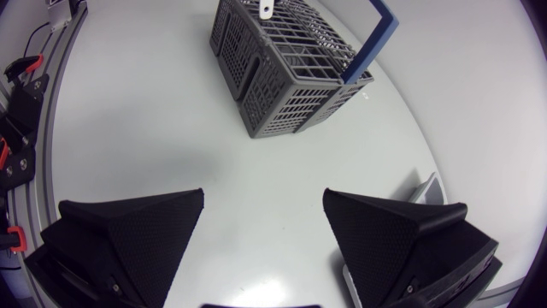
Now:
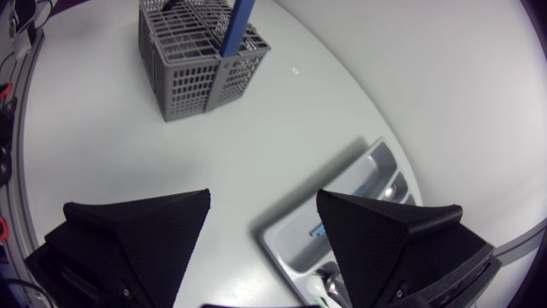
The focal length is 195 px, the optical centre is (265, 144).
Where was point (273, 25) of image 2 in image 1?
hidden
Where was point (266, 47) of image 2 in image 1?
[370, 77]
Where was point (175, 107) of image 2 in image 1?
[271, 125]
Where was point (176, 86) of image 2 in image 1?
[286, 105]
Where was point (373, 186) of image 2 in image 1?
hidden
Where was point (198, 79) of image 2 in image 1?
[310, 100]
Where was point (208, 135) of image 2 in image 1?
[296, 159]
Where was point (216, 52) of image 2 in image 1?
[338, 76]
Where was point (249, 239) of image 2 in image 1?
[327, 270]
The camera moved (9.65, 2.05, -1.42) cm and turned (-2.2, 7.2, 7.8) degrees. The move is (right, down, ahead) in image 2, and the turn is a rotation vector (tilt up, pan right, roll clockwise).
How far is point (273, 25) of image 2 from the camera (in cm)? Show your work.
Same point in image 1: hidden, so can't triangulate
Depth ≈ 54.2 cm
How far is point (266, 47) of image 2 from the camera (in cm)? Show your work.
Same point in image 1: (370, 77)
Lens distortion: too large to triangulate
Depth ≈ 24.1 cm
